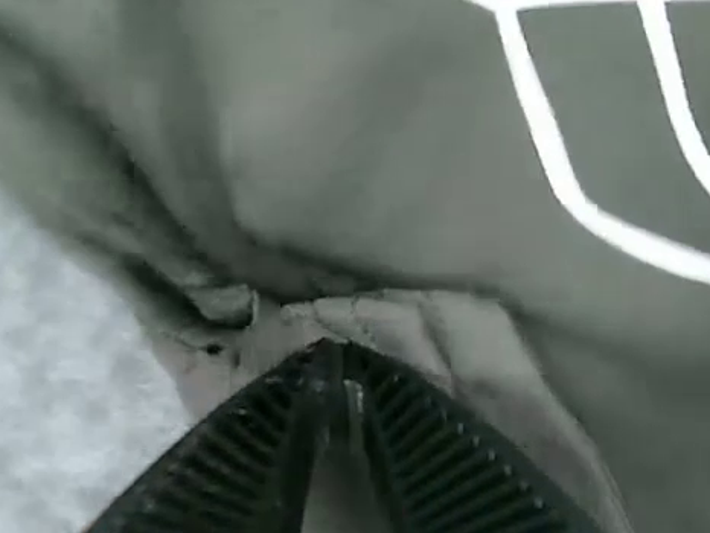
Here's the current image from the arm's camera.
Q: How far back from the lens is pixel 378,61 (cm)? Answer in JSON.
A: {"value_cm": 10.7}
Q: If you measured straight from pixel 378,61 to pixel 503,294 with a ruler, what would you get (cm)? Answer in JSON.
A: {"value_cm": 4.5}
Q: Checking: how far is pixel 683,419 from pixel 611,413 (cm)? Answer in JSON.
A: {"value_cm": 1.3}
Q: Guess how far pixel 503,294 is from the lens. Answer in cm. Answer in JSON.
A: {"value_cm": 12.1}
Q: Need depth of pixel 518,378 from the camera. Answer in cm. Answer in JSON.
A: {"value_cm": 12.4}
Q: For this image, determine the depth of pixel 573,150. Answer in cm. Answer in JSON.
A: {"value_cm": 10.9}
